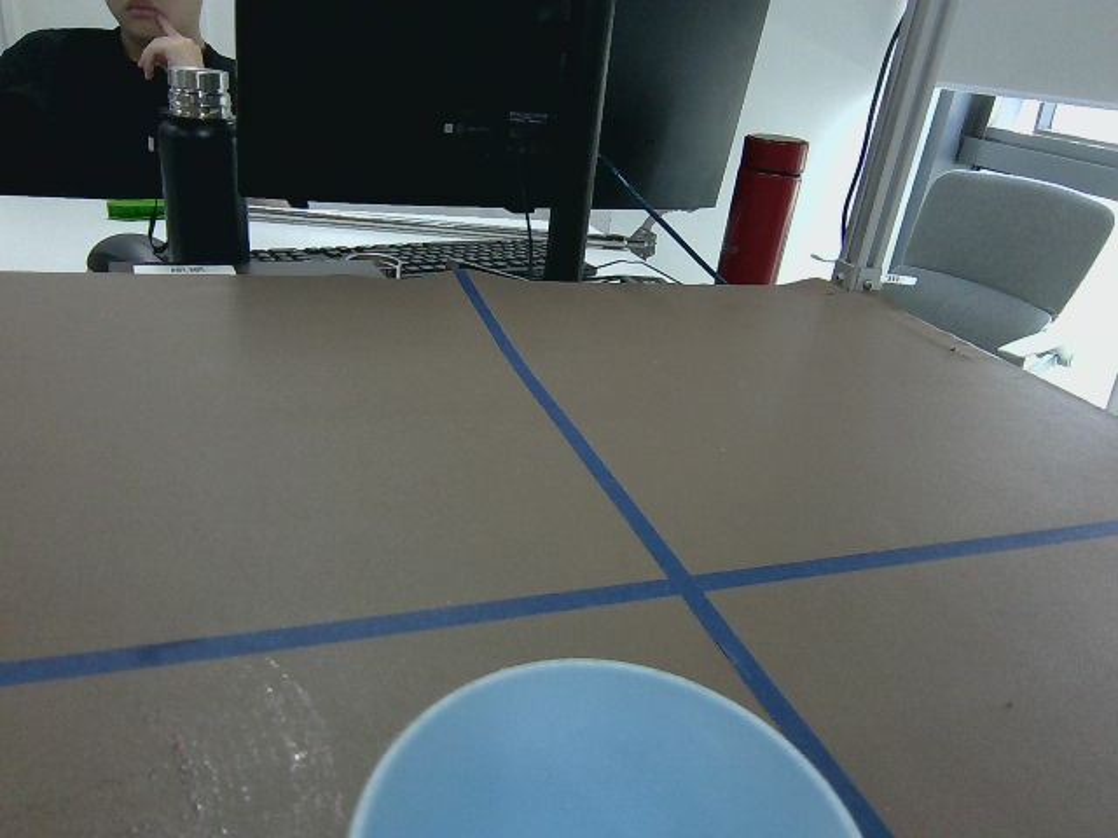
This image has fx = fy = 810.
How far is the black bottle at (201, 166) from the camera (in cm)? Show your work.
True size ≈ 6.1 cm
Edges: (161, 170), (236, 163)
Size in the image = sqrt((236 - 161)^2 + (170 - 163)^2) = 75 px
Distance = focal length * true size / size in the image = 810 * 6.1 / 75 = 65.9 cm
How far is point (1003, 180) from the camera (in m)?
1.735
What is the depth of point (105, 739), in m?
0.220
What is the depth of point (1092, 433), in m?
0.531
